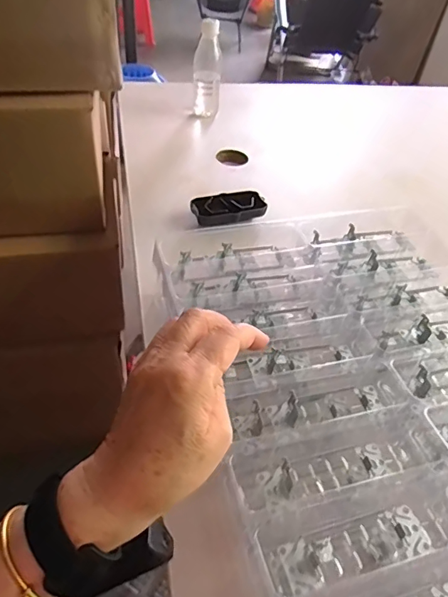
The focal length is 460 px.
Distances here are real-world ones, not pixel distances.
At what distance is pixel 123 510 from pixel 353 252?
401 millimetres

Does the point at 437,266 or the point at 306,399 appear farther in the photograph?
the point at 437,266

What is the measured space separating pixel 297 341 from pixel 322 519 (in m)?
0.17

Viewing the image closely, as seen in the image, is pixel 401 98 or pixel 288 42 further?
pixel 288 42

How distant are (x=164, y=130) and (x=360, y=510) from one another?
0.78 meters

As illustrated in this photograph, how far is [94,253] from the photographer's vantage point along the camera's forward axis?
32.26 inches

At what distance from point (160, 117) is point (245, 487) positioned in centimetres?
80.6

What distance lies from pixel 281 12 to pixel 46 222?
2189mm

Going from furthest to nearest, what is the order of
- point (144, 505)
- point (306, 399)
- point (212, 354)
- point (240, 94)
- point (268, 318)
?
point (240, 94) > point (268, 318) > point (306, 399) > point (212, 354) > point (144, 505)

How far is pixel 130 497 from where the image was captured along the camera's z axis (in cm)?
26.2

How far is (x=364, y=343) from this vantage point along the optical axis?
463mm

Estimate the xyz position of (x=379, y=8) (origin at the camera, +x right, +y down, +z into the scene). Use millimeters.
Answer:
(731, -1360, 2142)

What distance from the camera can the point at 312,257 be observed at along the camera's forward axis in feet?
1.77

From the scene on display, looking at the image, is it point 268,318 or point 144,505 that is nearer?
point 144,505

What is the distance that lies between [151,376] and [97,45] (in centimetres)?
51.5

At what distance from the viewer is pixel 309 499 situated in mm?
341

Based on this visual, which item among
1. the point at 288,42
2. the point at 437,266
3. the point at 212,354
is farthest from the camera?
the point at 288,42

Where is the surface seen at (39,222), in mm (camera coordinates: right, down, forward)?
(-309, -127, 763)

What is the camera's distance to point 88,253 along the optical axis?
817 millimetres

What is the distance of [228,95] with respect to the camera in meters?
1.00

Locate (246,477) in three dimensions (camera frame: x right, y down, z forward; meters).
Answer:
(0.017, 0.137, 0.350)

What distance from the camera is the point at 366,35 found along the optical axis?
2.33 meters

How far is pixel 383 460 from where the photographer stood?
0.37m
